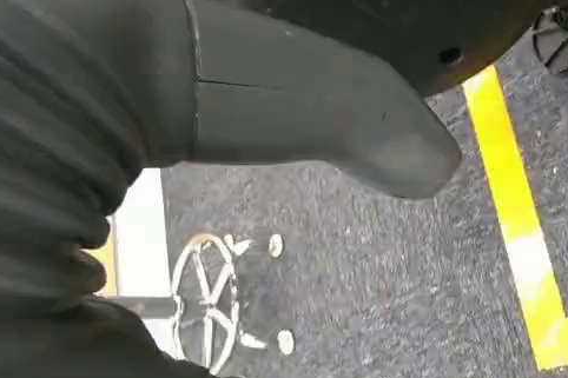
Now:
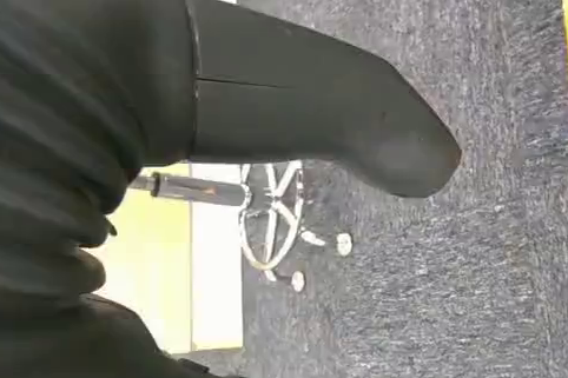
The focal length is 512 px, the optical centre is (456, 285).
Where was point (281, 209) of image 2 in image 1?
[216, 315]
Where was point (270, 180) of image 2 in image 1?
[203, 288]
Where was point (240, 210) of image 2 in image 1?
[174, 321]
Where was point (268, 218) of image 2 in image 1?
[203, 326]
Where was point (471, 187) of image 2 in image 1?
[405, 273]
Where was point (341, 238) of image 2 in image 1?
[282, 336]
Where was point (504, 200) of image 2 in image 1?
[438, 282]
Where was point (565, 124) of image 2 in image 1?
[484, 206]
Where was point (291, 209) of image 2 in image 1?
[227, 314]
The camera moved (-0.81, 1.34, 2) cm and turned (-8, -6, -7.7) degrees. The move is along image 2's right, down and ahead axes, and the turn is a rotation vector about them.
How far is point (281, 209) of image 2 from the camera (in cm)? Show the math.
In image 1: (216, 315)
Lens distortion: small
Without the rotation = (216, 315) rotated by (8, 6, 7.7) degrees = (280, 216)
Disparity in y = 216 - 209 = 7 px, too small to triangulate
Depth ≈ 112.0 cm
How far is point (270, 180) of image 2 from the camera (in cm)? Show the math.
In image 1: (203, 288)
Lens distortion: small
Without the rotation = (203, 288) rotated by (8, 6, 7.7) degrees = (270, 188)
Disparity in y = 188 - 180 = 8 px, too small to triangulate
Depth ≈ 115.5 cm
